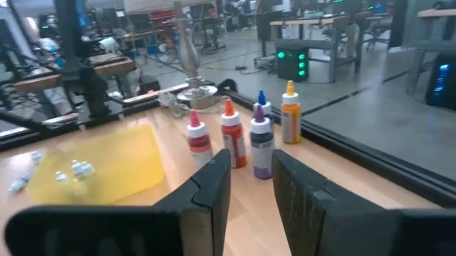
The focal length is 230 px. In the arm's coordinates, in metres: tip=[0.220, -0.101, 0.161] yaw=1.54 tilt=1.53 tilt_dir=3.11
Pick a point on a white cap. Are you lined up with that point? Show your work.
White cap: pixel (260, 127)
Where the gripper would land, going straight down: below the picture
Offset right in the picture ≈ 0.029 m
Offset up in the picture ≈ 0.209 m
Picture right, in the arm's axes = (cos(yaw), sin(yaw)) = (cos(1.54), sin(1.54)) = (0.031, 1.000)
Picture up, in the arm's axes = (-sin(yaw), cos(yaw)) = (-1.000, 0.031)
Move = offset right * picture right + offset up * picture up = 0.029 * (0.031, 1.000) + 0.209 * (-1.000, 0.031) = (-0.208, 0.035) m
New position = tip + move = (0.220, -0.101) + (-0.208, 0.035) = (0.012, -0.066) m
Length of the move = sqrt((-0.208)^2 + 0.035^2) = 0.211 m
Lined up (within 0.02 m)? 0.211 >= 0.02, so no
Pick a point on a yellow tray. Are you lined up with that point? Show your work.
Yellow tray: pixel (121, 153)
Where the gripper would land, going straight down: below the picture
Offset right in the picture ≈ -0.241 m
Offset up in the picture ≈ 0.309 m
Picture right, in the arm's axes = (cos(yaw), sin(yaw)) = (cos(1.54), sin(1.54)) = (0.031, 1.000)
Picture up, in the arm's axes = (-sin(yaw), cos(yaw)) = (-1.000, 0.031)
Move = offset right * picture right + offset up * picture up = -0.241 * (0.031, 1.000) + 0.309 * (-1.000, 0.031) = (-0.316, -0.231) m
New position = tip + move = (0.220, -0.101) + (-0.316, -0.231) = (-0.096, -0.332) m
Length of the move = sqrt((-0.316)^2 + (-0.231)^2) = 0.391 m
Lined up (within 0.02 m)? 0.391 >= 0.02, so no
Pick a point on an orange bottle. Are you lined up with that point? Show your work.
Orange bottle: pixel (290, 107)
Where the gripper would land, going straight down: below the picture
Offset right in the picture ≈ 0.095 m
Offset up in the picture ≈ 0.304 m
Picture right, in the arm's axes = (cos(yaw), sin(yaw)) = (cos(1.54), sin(1.54)) = (0.031, 1.000)
Picture up, in the arm's axes = (-sin(yaw), cos(yaw)) = (-1.000, 0.031)
Move = offset right * picture right + offset up * picture up = 0.095 * (0.031, 1.000) + 0.304 * (-1.000, 0.031) = (-0.301, 0.104) m
New position = tip + move = (0.220, -0.101) + (-0.301, 0.104) = (-0.081, 0.003) m
Length of the move = sqrt((-0.301)^2 + 0.104^2) = 0.318 m
Lined up (within 0.02 m)? 0.318 >= 0.02, so no
